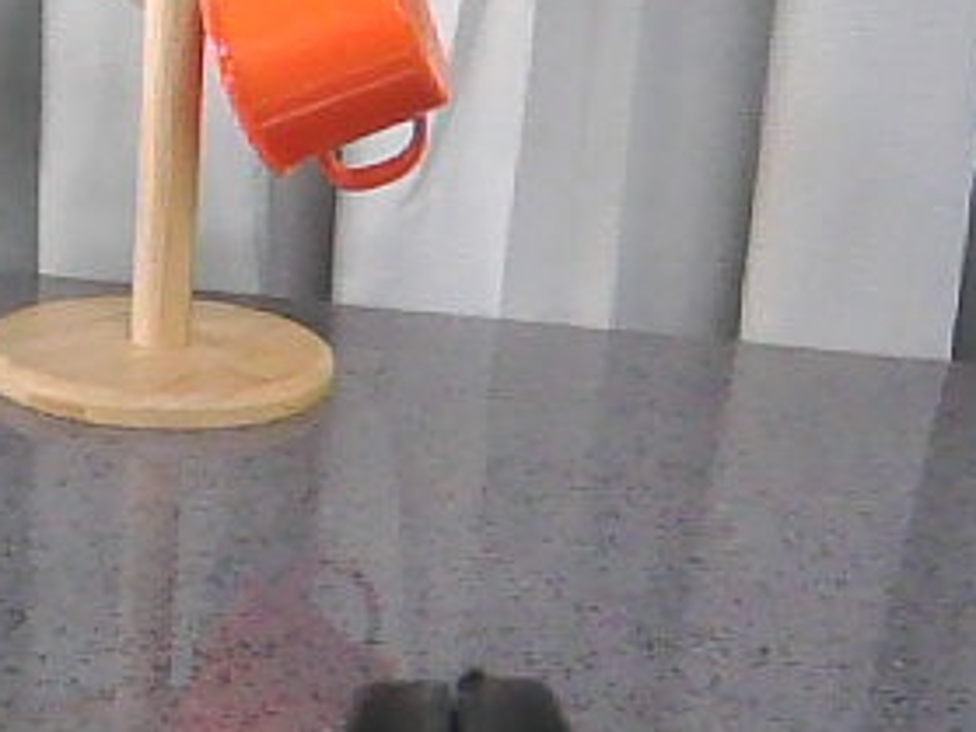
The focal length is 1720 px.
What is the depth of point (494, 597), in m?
0.49
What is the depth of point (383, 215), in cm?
75.7
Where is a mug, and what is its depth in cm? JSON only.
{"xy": [323, 36], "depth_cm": 57.9}
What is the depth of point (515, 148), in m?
0.73
